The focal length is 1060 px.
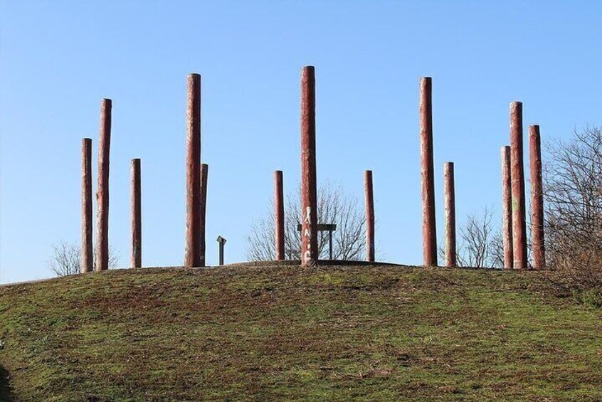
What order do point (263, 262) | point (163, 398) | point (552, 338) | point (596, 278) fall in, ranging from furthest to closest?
1. point (263, 262)
2. point (596, 278)
3. point (552, 338)
4. point (163, 398)

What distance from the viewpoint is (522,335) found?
1770 centimetres

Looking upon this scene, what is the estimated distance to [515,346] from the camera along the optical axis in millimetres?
16734

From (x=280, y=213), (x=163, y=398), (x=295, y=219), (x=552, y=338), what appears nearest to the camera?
(x=163, y=398)

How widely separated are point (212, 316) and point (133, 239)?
845 cm

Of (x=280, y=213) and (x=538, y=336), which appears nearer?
(x=538, y=336)

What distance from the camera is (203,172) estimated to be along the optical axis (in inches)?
1225

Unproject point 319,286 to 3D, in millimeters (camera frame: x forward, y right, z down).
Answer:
(21484, 369, 1736)

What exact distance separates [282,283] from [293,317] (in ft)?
8.96

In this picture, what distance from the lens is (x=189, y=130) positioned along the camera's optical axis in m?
24.5

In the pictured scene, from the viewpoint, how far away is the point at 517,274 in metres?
23.7

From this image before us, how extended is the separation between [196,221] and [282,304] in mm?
4736

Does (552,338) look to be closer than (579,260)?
Yes

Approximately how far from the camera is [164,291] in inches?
855

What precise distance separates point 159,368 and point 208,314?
4.13 meters

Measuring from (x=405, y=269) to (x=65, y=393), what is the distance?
11.0 m

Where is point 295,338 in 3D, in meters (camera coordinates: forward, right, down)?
(17.41, -0.09, 2.26)

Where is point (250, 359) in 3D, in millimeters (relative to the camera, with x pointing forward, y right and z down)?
(15922, -766, 2390)

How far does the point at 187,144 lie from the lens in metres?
24.5

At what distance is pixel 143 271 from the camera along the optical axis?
24.2 m

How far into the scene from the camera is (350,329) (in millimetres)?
18078

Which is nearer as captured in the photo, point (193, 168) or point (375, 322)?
point (375, 322)

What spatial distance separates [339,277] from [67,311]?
560 centimetres
